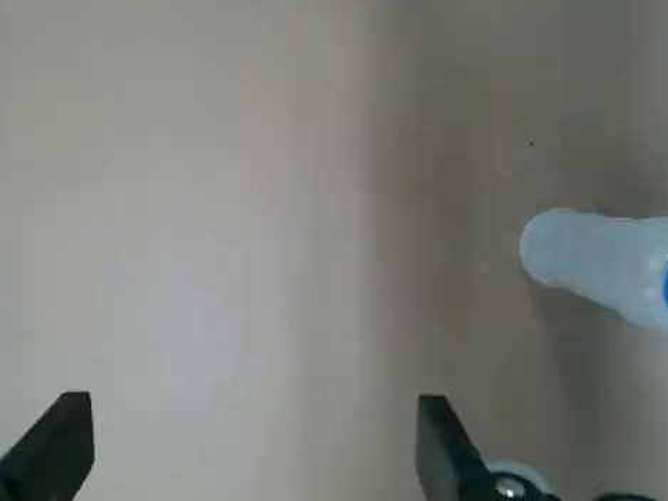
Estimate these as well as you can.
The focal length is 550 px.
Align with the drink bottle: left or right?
right
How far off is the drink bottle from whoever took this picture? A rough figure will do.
17 in
